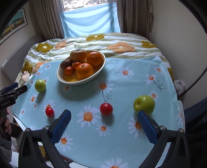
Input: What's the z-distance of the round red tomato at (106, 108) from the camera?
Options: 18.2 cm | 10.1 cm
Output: 18.2 cm
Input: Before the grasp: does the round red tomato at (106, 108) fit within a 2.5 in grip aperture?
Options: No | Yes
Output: Yes
